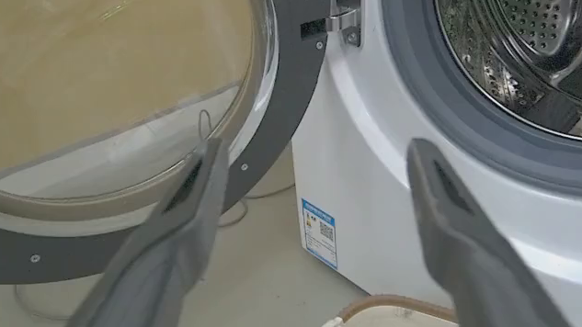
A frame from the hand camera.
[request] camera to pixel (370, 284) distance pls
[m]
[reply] Looks like 0.663 m.
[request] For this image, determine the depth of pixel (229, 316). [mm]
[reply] Maybe 710 mm.
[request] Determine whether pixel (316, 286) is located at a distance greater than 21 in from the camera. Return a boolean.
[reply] true
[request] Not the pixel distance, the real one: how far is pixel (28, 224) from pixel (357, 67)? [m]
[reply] That's roughly 0.355 m.
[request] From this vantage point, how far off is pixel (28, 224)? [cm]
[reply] 36.0 cm, roughly.
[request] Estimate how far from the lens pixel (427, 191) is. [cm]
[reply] 9.2 cm from the camera.
